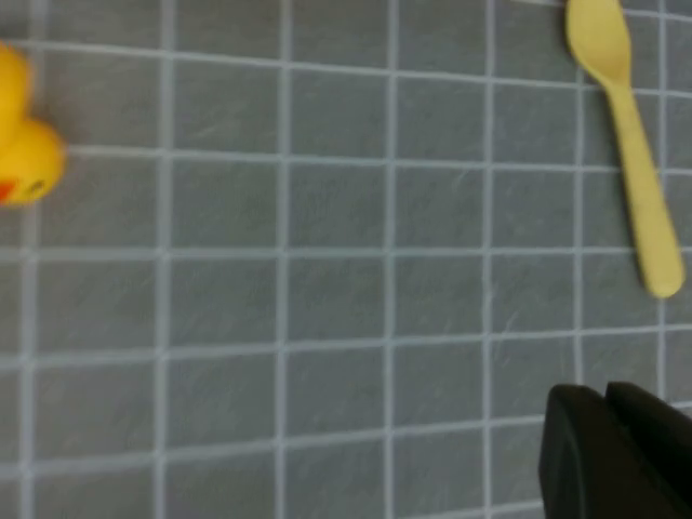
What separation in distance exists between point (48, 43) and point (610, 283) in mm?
281

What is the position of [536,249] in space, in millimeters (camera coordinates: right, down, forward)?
(96, -9, 322)

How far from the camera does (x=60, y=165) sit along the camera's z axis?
243mm

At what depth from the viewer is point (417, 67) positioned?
0.30m

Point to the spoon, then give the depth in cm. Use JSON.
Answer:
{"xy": [631, 151], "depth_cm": 33.3}

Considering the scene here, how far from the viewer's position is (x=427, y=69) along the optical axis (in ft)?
1.00

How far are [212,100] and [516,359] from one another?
184 mm

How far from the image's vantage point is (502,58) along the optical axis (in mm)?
315

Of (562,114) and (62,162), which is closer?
(62,162)

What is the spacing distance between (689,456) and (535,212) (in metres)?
0.24

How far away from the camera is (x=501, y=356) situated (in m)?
0.31

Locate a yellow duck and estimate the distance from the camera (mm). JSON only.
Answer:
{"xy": [21, 141], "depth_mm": 230}

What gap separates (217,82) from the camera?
0.28m

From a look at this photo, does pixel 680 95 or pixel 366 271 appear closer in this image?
pixel 366 271

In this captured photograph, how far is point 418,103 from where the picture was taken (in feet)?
0.99

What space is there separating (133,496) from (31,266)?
0.326ft

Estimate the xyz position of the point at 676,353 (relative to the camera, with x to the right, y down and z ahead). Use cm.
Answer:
(17.4, 4.4, 34.2)

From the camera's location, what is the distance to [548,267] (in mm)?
325

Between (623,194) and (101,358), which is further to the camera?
(623,194)
